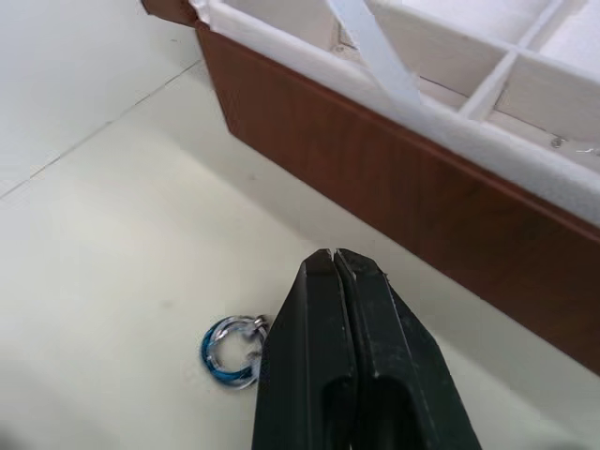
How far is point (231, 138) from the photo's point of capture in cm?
16.6

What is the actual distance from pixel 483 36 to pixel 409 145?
7.6 cm

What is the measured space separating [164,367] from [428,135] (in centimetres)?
10.7

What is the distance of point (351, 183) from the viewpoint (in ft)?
0.41

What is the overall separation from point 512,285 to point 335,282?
0.208 ft

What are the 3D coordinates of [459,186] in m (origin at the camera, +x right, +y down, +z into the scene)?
(0.040, -0.009, 0.092)

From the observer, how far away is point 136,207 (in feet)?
0.50

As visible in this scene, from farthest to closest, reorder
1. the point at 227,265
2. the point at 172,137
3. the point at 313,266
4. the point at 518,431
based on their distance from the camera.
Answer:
the point at 172,137
the point at 227,265
the point at 518,431
the point at 313,266

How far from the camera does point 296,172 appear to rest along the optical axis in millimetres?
148

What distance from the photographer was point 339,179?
12.9 centimetres

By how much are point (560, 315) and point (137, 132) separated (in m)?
0.18

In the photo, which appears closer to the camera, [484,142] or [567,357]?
[484,142]

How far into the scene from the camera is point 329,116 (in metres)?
0.11

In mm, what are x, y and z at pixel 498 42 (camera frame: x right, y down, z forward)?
(72, -66, 133)

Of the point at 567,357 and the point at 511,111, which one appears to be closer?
the point at 567,357

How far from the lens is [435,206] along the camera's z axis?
10.4 centimetres

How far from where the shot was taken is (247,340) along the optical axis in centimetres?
11.6

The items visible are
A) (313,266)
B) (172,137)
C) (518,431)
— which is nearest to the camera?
(313,266)

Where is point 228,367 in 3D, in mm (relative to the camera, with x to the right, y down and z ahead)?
(-22, 45, 114)

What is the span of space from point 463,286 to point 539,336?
2.6 cm

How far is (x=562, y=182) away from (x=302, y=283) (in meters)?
0.06

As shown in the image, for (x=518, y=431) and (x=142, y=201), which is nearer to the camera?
(x=518, y=431)

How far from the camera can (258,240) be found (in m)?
0.14
